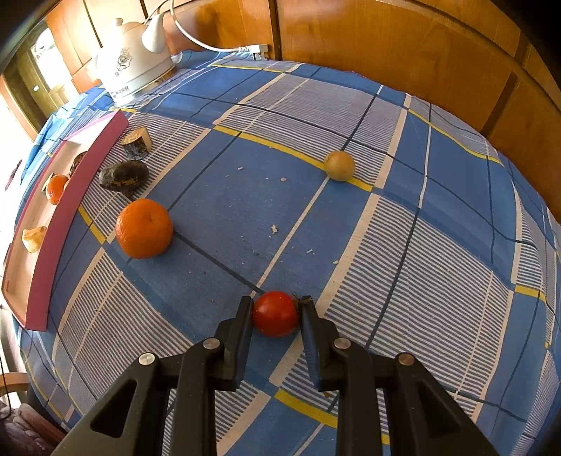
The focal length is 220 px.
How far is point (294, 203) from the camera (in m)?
0.15
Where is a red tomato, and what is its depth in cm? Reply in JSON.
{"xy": [276, 314], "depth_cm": 10.6}
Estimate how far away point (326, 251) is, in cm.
13.6
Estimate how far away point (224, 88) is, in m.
0.23
